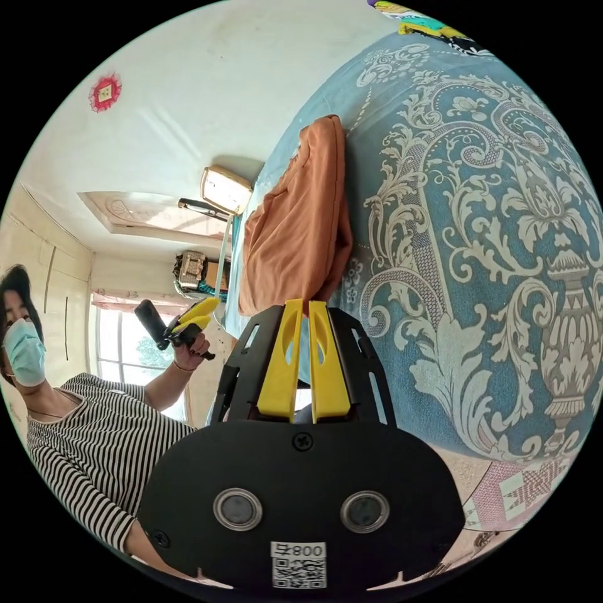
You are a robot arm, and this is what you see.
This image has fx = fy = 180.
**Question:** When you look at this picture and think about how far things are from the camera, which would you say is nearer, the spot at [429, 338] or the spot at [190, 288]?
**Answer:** spot at [429, 338]

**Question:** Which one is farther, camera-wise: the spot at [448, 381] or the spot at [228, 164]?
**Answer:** spot at [228, 164]

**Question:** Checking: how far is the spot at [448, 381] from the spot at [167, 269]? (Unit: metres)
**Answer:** 4.29

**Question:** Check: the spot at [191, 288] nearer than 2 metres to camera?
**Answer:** no

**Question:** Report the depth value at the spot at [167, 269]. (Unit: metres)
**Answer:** 3.03

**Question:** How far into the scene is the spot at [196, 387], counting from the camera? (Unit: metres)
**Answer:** 3.26

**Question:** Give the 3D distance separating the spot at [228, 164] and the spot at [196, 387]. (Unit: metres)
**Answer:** 4.09

